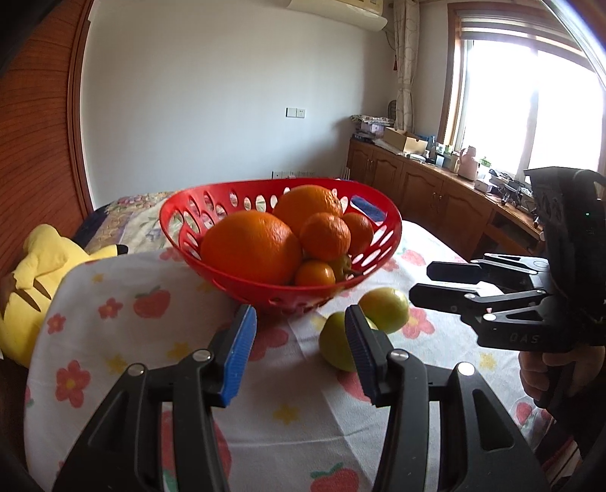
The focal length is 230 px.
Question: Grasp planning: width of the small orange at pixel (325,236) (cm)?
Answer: 4.5

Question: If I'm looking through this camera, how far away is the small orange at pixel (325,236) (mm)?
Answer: 193

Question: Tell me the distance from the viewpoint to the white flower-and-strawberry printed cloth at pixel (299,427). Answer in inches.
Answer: 5.5

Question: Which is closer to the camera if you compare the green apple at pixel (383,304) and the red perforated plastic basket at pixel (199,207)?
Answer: green apple

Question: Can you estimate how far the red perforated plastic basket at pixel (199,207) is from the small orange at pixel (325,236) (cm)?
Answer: 16.2

